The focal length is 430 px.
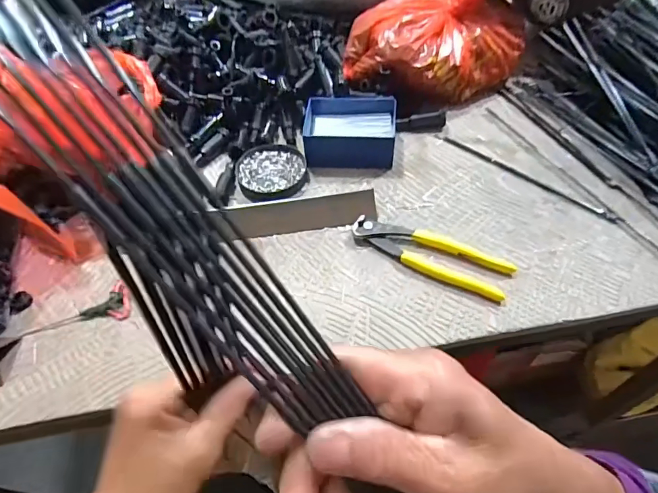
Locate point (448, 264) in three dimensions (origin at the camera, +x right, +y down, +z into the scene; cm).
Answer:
(12.4, 2.0, 44.8)

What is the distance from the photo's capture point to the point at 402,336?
39.9cm

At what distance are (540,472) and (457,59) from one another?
1.800 ft

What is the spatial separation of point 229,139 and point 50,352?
322 millimetres

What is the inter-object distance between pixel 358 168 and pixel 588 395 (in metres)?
0.83

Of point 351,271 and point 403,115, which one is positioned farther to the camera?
point 403,115

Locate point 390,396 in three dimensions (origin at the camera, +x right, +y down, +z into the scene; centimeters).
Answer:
(2.3, 5.5, 15.5)

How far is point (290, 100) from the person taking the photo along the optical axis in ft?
2.04

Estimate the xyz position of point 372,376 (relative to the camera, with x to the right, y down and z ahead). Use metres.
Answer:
(0.016, 0.048, 0.157)

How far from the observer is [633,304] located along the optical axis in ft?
1.35

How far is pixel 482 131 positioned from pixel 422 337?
330mm

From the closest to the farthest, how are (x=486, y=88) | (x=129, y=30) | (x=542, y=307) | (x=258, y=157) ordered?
(x=542, y=307)
(x=258, y=157)
(x=486, y=88)
(x=129, y=30)

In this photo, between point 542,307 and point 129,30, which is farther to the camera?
point 129,30

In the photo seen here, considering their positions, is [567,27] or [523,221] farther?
[567,27]

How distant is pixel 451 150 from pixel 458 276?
8.06 inches

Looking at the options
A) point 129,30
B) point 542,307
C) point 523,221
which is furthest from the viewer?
point 129,30

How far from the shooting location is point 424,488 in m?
0.14

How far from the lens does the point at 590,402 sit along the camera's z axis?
3.176 ft

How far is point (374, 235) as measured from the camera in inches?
18.58

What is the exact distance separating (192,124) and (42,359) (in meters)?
0.34

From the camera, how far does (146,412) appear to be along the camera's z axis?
22.5cm

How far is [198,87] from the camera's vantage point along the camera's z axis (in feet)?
2.05

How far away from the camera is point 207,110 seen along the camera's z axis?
23.74 inches
